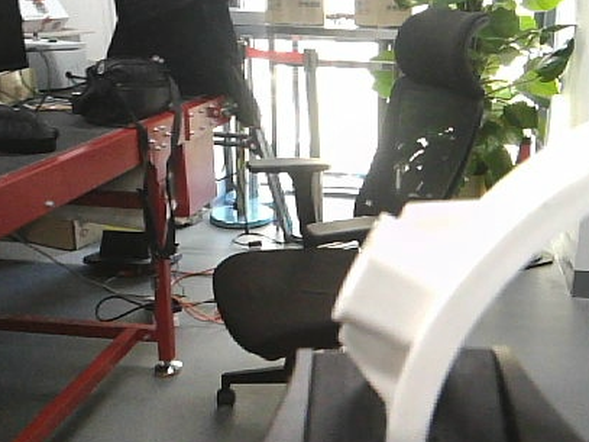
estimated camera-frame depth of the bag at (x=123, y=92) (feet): 6
